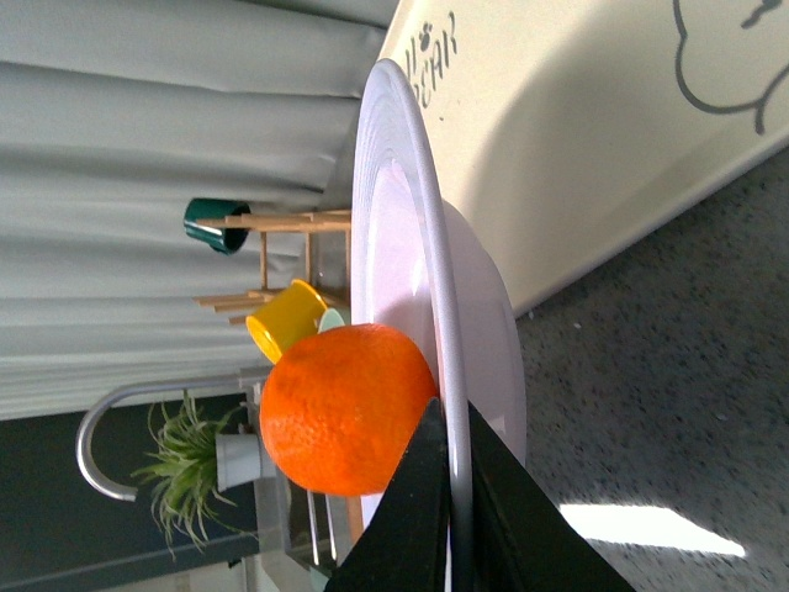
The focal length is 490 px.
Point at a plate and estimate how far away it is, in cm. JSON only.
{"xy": [456, 308], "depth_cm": 8.4}
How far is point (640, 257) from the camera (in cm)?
18.5
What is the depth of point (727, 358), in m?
0.156
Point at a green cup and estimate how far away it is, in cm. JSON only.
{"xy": [226, 241], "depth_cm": 66.3}
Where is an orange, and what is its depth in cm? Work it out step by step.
Pixel: (349, 391)
Endpoints: (299, 483), (385, 325)
Size in the image = √((385 − 299)² + (483 − 325)²) = 180 px
True size ≈ 5.8 cm
Distance from the camera = focal length × true size ÷ size in the image = 490 × 5.8 ÷ 180 = 15.8 cm
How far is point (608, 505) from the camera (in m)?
0.208
